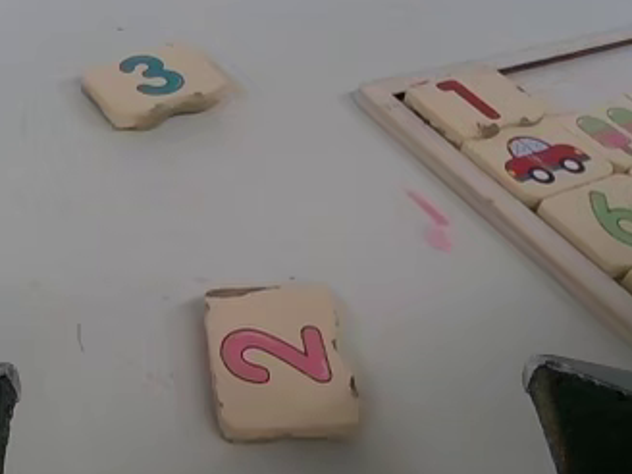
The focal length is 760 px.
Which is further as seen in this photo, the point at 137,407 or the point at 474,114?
the point at 474,114

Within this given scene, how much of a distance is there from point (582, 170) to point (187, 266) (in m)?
0.114

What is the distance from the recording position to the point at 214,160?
0.198 m

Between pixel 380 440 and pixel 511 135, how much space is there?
0.113m

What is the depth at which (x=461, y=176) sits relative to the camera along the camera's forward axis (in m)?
0.210

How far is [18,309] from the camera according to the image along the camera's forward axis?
0.147m

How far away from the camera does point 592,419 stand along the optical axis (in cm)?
9.0

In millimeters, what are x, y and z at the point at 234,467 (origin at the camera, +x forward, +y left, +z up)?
(132, 15, -41)

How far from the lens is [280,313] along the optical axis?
0.518 feet

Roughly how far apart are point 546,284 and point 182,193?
0.089m

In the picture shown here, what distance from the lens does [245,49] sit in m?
0.242

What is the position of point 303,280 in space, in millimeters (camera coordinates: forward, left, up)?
(172, 3, -10)

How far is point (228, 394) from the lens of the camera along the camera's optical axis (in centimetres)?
14.0

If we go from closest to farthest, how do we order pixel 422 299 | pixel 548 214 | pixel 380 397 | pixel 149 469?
pixel 149 469
pixel 380 397
pixel 422 299
pixel 548 214

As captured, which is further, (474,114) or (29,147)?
(474,114)

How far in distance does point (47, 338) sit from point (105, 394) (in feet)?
0.058

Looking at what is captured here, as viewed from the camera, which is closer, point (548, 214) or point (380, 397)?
point (380, 397)

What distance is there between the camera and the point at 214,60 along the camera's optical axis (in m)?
0.233

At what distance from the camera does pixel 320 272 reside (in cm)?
17.5

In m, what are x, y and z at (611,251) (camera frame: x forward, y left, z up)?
(0.195, -0.070, -0.004)

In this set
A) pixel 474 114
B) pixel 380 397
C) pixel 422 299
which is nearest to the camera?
pixel 380 397

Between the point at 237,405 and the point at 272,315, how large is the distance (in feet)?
0.081

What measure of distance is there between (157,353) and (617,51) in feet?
0.705
